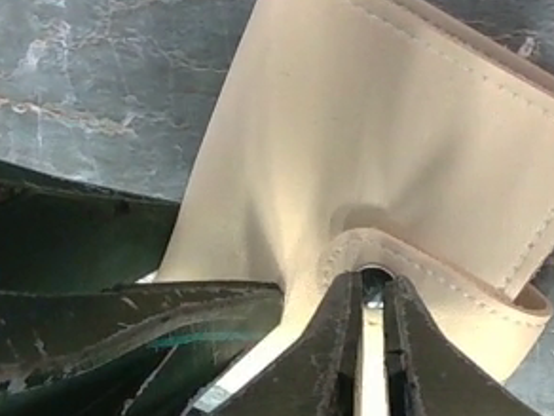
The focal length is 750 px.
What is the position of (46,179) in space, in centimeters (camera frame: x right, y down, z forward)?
(-4.5, -0.6, 15.3)

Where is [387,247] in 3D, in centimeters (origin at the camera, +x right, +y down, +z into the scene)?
(2.3, 0.8, 14.9)

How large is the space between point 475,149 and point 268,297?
0.06 meters

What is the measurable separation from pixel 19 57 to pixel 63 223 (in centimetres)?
7.2

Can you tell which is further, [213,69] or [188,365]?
[213,69]

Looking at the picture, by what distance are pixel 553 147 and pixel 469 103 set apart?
0.02 m

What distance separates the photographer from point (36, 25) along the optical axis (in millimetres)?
199

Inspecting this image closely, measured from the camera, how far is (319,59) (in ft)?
0.48

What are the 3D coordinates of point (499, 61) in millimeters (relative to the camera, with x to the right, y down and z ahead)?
(41, -27, 134)

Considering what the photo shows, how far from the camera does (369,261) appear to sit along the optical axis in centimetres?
15.2

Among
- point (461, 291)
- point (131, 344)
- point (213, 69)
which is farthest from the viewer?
point (213, 69)

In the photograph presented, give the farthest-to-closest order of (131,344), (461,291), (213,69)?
(213,69)
(461,291)
(131,344)

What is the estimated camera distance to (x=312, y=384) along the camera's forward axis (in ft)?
0.30

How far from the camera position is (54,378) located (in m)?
0.10

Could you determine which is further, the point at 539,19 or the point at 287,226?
the point at 287,226

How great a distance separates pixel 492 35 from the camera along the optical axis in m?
0.14

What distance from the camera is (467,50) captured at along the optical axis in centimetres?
13.1

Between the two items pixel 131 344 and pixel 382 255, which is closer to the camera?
pixel 131 344

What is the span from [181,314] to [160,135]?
67mm

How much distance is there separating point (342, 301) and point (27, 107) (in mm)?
121

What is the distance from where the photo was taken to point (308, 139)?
5.99 inches

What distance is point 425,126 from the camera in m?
0.14
